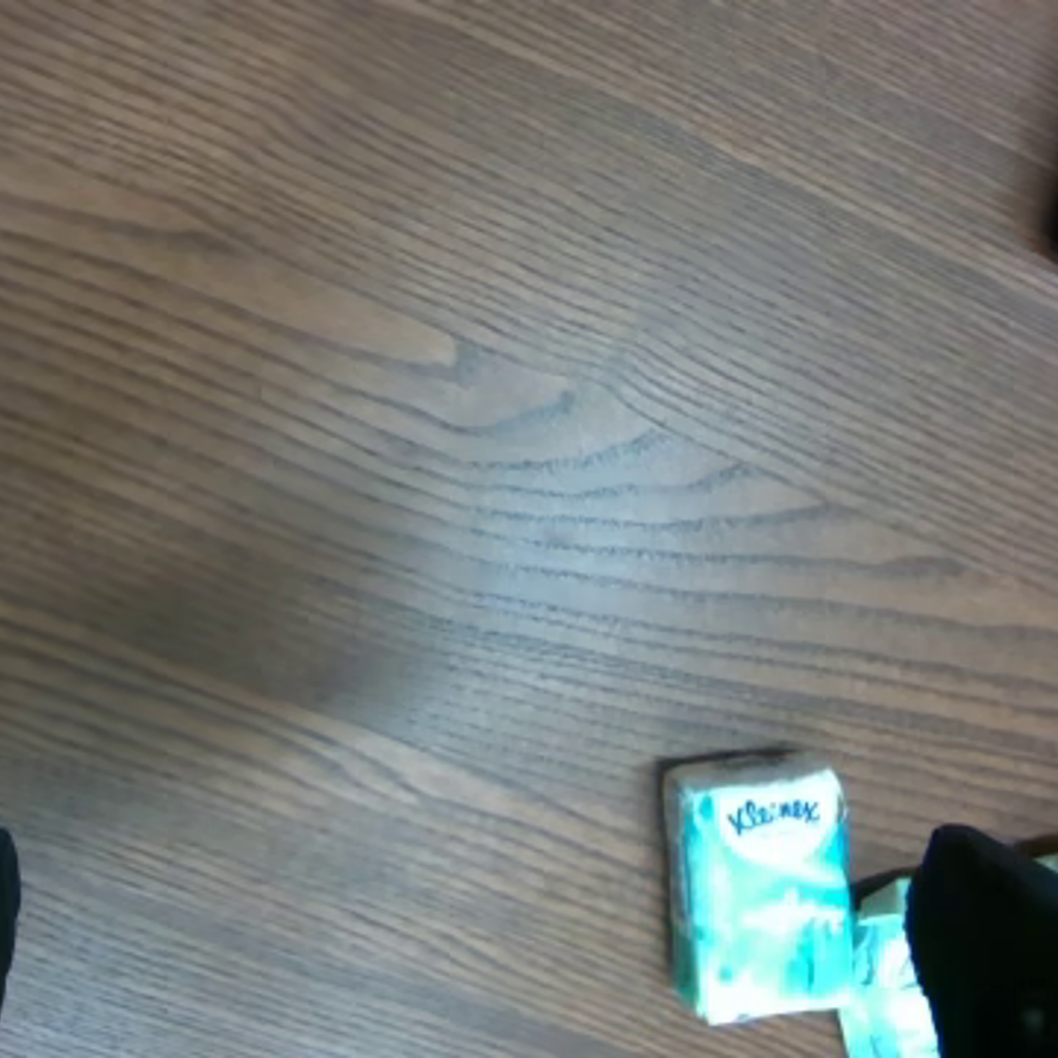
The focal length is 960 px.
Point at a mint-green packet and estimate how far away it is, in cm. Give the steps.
Location: (753, 806)
Opposite edges: (675, 893), (848, 884)
Size in pixels = √((848 - 675)² + (893 - 884)²) = 173 px
Real size ≈ 5.2 cm
Depth = focal length × real size / size in pixels = 960 × 5.2 / 173 = 28.9 cm
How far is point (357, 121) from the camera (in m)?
0.28
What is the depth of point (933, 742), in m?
0.32
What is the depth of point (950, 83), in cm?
31.0
